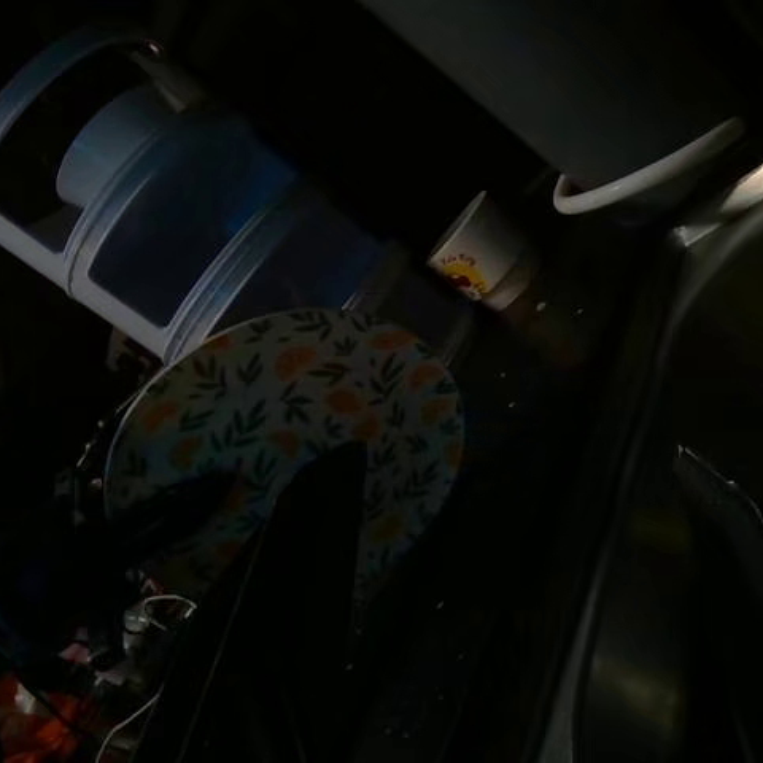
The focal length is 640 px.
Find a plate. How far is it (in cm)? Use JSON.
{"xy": [283, 388], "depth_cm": 35.9}
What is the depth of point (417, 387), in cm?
39.2
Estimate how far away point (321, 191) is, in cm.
59.6
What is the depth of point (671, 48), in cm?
37.4
